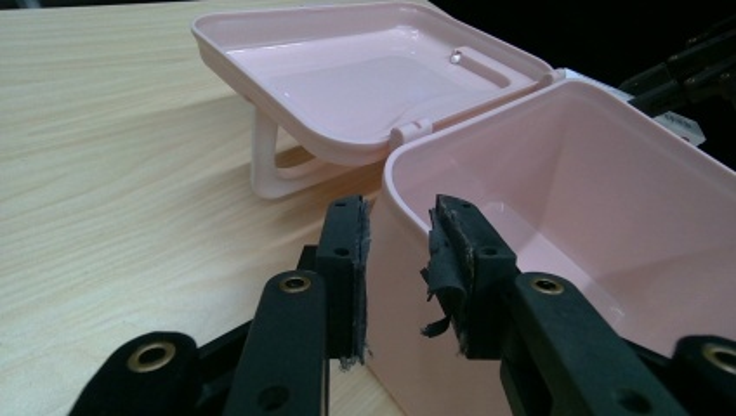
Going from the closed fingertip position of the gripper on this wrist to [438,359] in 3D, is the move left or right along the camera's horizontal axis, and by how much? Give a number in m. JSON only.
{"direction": "right", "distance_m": 0.021}

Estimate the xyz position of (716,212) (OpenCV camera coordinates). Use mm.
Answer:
(221, 3, 238)

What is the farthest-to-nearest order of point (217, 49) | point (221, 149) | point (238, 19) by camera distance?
point (221, 149) → point (238, 19) → point (217, 49)

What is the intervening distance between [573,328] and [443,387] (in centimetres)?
12.6

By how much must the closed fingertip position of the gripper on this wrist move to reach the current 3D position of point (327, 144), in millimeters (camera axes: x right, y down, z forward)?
(-27, -35, 52)

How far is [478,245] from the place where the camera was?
0.081 m

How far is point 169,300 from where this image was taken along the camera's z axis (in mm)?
218

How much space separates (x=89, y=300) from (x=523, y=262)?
296 millimetres

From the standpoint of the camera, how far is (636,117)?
0.829 ft

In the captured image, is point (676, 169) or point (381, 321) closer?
point (381, 321)

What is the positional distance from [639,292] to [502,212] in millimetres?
118

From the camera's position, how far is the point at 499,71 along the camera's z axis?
0.289 m

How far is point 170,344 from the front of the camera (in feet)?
0.198

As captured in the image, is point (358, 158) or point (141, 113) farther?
point (141, 113)

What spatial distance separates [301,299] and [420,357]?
0.409 ft

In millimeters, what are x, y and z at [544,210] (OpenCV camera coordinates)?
(151, 2, 322)

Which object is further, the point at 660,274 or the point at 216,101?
the point at 216,101

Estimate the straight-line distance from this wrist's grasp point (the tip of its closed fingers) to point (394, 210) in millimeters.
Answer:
29

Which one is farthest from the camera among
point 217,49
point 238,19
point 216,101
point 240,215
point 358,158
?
point 216,101

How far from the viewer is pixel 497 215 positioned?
332 millimetres

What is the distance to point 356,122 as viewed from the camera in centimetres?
22.4

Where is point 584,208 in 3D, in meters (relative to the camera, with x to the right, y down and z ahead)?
(0.171, 0.001, 0.297)

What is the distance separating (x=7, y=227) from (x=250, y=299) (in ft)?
0.483

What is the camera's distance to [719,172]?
0.231m

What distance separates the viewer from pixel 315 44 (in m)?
0.284

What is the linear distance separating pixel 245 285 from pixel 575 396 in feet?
0.705

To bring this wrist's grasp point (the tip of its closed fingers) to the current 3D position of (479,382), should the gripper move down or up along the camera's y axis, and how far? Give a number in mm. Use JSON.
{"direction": "down", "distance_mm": 61}
